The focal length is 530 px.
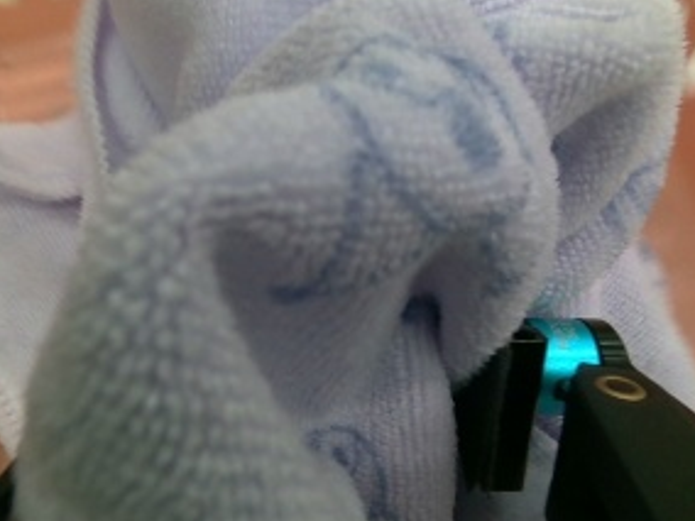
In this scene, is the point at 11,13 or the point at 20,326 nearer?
the point at 20,326

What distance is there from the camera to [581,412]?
0.256 ft

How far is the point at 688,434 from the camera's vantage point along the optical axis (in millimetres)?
71

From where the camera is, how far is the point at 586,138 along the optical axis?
81 millimetres

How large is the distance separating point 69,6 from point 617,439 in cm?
18.4

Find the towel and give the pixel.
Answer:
(321, 223)

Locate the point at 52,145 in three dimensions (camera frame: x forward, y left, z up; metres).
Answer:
(0.153, 0.089, 0.035)

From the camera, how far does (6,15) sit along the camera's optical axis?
0.519 ft

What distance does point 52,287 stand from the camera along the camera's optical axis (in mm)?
135

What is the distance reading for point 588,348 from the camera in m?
0.09

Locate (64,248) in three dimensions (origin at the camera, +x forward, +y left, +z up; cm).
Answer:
(14.1, 7.9, 0.3)

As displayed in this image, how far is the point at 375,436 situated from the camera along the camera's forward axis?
6.9 centimetres

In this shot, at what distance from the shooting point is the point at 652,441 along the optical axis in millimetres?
69

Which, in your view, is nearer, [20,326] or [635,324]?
[20,326]

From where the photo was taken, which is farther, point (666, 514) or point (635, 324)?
point (635, 324)

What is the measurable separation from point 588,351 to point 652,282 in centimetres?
8.4

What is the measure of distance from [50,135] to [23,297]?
0.05 metres

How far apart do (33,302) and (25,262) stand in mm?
12
